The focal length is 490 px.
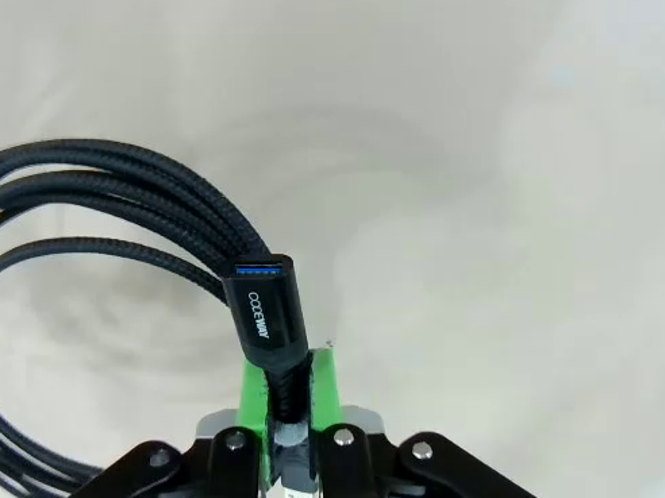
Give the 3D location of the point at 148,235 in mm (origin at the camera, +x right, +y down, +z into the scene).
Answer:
(-80, -6, 203)

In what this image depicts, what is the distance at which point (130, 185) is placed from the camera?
0.126 metres

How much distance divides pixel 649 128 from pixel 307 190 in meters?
0.211

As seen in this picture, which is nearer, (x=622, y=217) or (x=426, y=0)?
(x=426, y=0)

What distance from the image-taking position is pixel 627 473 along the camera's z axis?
374 millimetres

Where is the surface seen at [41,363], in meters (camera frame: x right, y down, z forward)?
(-0.146, 0.059, 0.212)

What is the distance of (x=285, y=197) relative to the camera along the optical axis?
0.212 meters

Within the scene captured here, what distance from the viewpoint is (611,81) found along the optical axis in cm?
22.9

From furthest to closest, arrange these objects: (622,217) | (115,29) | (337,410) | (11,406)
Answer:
(622,217), (11,406), (115,29), (337,410)

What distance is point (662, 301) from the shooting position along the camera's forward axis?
0.985ft

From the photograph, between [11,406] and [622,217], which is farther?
[622,217]

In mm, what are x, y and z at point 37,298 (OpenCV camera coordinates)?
(-138, 24, 201)

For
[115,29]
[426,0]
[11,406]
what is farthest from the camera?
[11,406]

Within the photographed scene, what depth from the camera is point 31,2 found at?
0.509 feet

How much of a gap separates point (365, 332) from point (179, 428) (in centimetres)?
11.3

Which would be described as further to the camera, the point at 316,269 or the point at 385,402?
the point at 385,402

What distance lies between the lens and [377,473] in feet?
0.329

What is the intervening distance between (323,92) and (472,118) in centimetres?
7.2

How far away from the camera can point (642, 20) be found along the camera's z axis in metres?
0.221

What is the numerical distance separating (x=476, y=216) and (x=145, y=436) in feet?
0.688

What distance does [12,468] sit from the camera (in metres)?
0.147

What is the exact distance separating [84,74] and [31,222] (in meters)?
0.070

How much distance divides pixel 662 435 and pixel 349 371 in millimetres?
349
